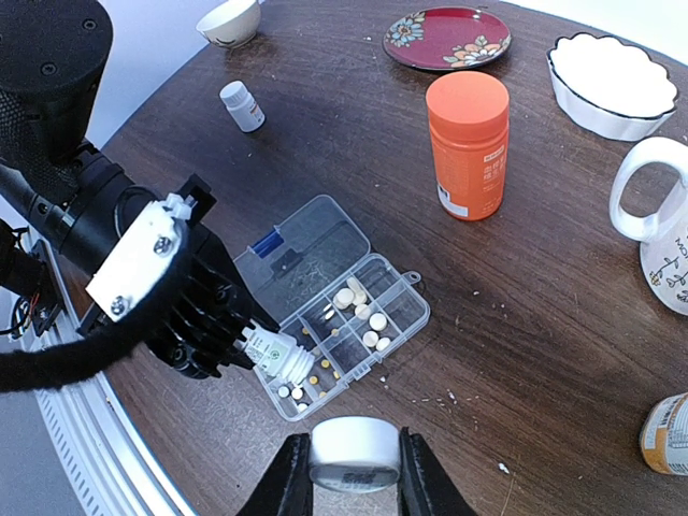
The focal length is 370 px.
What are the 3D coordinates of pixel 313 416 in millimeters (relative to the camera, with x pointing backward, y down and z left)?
(-243, 115, 26)

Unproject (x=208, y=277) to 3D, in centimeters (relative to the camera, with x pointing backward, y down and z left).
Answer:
(-10.9, 0.7, 4.4)

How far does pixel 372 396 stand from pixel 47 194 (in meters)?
0.229

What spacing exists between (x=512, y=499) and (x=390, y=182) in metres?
0.268

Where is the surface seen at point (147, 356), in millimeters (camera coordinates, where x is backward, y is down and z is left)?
(-306, 98, 194)

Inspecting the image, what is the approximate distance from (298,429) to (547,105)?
37.2 cm

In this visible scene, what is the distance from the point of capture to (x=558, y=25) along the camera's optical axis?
1.207 feet

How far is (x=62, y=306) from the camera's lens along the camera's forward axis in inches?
14.88

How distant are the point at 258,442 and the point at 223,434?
0.033 metres

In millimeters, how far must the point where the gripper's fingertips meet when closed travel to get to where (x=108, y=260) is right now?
114

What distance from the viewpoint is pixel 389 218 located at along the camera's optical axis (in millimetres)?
300

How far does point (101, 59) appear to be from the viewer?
9.2cm

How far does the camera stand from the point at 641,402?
0.179 meters

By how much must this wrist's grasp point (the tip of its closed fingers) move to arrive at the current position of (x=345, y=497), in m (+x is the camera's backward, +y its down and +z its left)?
(-0.118, 0.110, 0.004)

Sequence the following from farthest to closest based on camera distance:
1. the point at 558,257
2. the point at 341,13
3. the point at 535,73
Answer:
the point at 341,13
the point at 535,73
the point at 558,257

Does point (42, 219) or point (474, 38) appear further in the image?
point (474, 38)

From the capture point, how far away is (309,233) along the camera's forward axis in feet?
1.030

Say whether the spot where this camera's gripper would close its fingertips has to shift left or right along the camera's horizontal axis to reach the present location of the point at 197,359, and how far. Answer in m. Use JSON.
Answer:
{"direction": "left", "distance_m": 0.048}

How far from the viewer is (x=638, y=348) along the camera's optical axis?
19.6cm

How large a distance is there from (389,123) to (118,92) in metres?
0.534

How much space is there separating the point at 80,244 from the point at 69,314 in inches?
13.16

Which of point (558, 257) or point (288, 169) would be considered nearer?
point (558, 257)

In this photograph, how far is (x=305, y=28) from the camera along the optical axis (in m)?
0.508

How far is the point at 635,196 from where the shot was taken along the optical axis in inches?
9.59

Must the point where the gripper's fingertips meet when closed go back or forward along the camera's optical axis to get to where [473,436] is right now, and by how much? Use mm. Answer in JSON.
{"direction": "forward", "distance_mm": 116}

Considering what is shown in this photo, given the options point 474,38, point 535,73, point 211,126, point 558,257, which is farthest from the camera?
point 211,126

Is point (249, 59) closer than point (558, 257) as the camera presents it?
No
